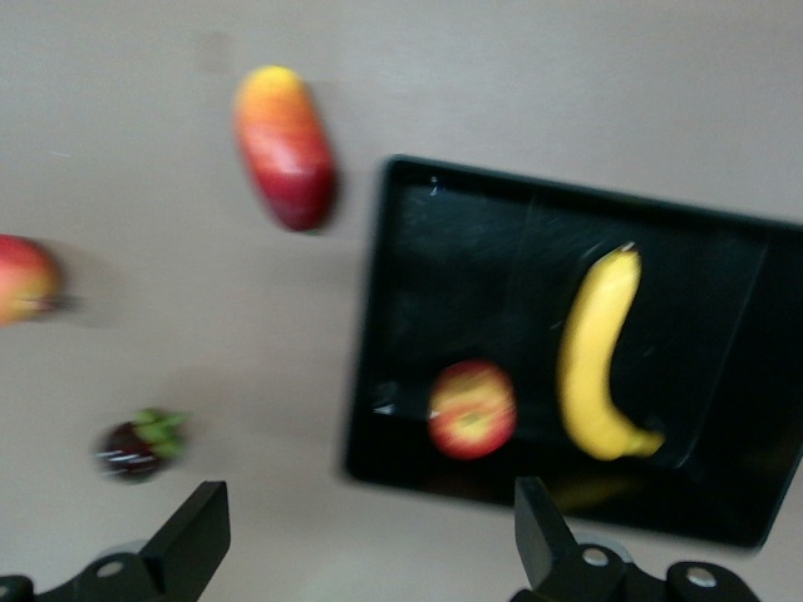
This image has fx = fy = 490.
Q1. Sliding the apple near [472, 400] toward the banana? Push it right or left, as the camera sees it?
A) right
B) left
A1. A

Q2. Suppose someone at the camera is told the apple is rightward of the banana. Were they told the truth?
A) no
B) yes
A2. A

